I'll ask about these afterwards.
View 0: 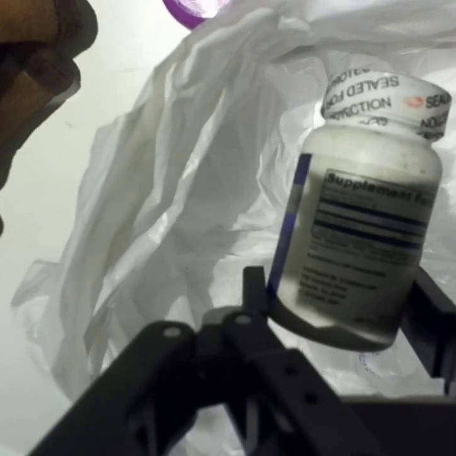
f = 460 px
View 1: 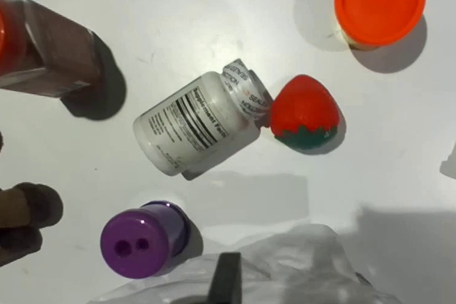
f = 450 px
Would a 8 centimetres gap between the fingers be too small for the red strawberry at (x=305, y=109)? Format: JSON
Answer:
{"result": false}
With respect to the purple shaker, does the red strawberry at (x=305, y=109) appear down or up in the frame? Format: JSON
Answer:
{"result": "up"}
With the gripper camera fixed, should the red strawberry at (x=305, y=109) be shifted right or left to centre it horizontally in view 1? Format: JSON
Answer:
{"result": "left"}
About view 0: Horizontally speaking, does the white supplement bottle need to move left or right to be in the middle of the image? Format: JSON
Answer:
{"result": "left"}
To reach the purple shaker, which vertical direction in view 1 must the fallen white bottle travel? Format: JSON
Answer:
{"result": "down"}
